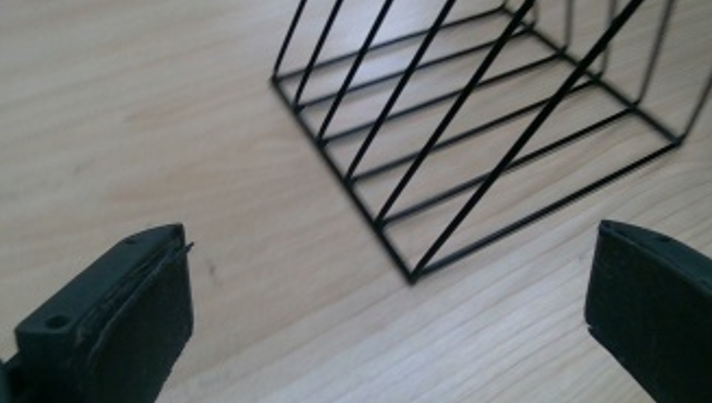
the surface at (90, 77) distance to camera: 29 centimetres.
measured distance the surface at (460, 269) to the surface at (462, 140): 9 centimetres.
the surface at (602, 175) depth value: 26 centimetres.
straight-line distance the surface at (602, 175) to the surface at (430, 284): 12 centimetres.
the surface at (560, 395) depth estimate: 19 centimetres.
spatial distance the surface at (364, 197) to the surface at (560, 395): 13 centimetres.
